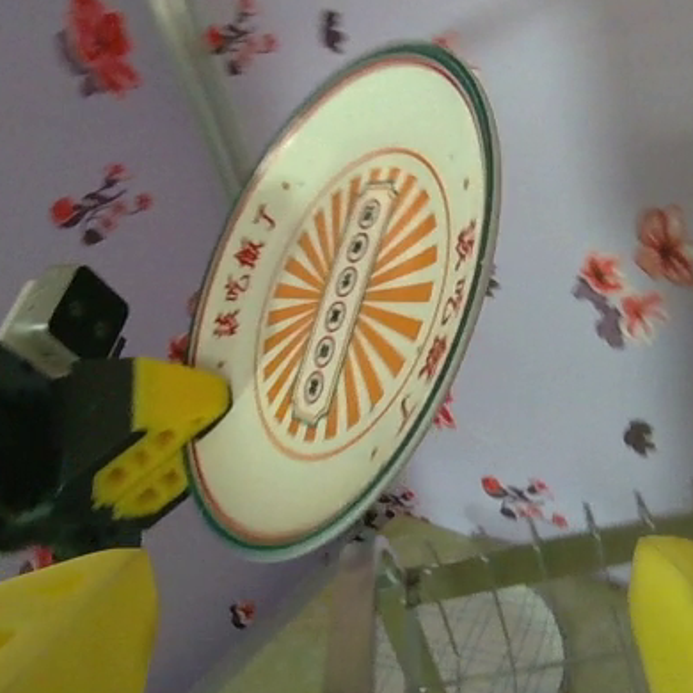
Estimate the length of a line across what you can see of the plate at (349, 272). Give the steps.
Real size ~ 16.9 cm
Opposite edges: (238, 548), (443, 48)
Size in the image = sqrt((443 - 238)**2 + (548 - 48)**2) = 540 px
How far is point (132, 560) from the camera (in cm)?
8.7
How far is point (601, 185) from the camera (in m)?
0.578
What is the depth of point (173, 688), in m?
0.873
